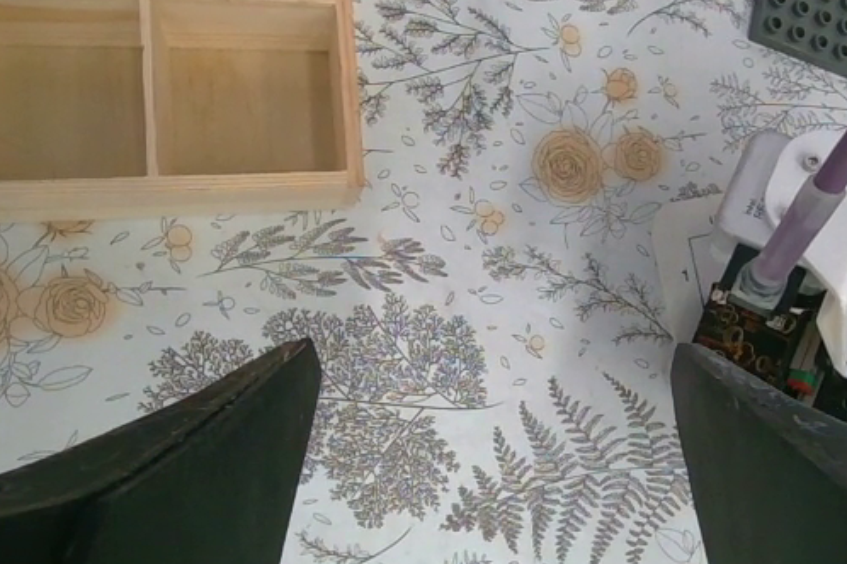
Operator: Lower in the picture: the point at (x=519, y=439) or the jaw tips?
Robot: the point at (x=519, y=439)
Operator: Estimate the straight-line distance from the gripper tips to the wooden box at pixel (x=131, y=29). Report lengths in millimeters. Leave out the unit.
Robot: 250
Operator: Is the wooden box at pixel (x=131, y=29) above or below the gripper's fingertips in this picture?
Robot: above
